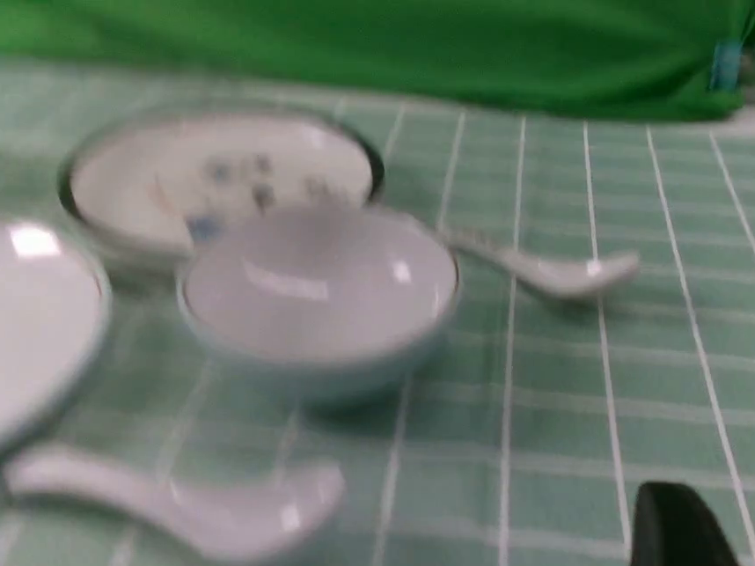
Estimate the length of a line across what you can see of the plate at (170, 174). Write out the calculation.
Actual span ~ 18.5 cm
Opposite edges: (73, 216), (349, 128)
Span in pixels = sqrt((349 - 73)**2 + (216 - 128)**2) = 290 px
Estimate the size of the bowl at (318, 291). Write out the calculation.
Actual span ~ 12.1 cm
Opposite edges: (180, 310), (458, 301)
Span in pixels = sqrt((458 - 180)**2 + (310 - 301)**2) = 278 px
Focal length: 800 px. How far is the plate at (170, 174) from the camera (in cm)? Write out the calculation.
Distance from the camera = focal length * actual span / span in pixels = 800 * 18.5 / 290 = 51.0 cm
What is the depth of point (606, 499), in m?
0.330
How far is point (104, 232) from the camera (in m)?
0.441
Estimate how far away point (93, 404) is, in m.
0.366
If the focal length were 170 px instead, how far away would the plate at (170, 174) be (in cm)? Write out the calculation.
Distance from the camera = focal length * actual span / span in pixels = 170 * 18.5 / 290 = 10.8 cm
